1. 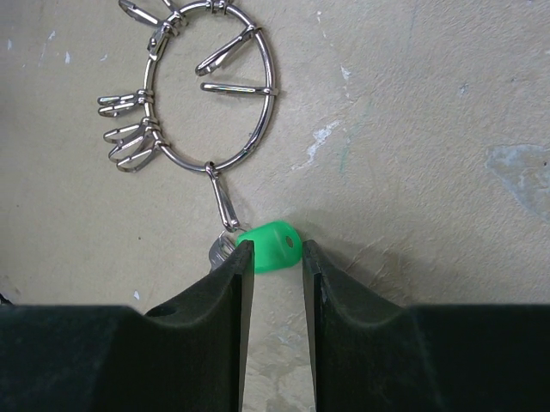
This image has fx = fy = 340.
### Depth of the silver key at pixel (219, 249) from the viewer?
184 millimetres.

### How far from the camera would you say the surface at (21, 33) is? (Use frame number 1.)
242 millimetres.

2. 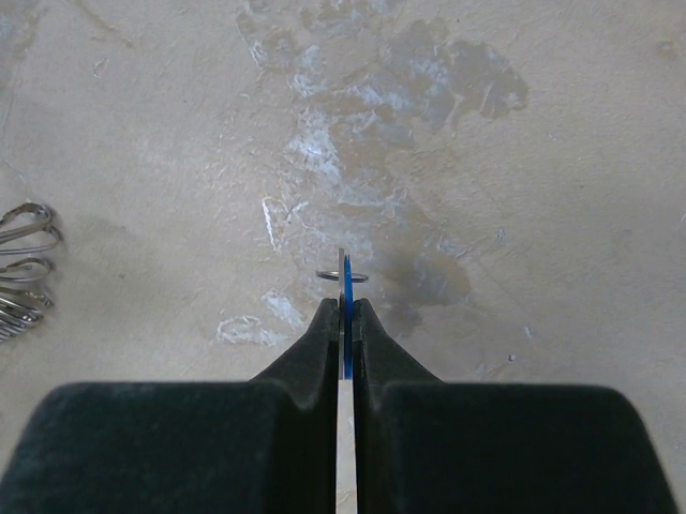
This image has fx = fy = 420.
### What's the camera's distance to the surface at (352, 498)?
198 millimetres.

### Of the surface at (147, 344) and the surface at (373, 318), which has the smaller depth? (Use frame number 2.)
The surface at (373, 318).

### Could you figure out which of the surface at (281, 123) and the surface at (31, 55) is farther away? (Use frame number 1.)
The surface at (31, 55).

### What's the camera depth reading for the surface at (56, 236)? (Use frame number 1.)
261 millimetres.

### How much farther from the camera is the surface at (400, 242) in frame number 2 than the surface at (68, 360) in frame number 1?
152 millimetres.

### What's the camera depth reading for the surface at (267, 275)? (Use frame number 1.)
175 millimetres.

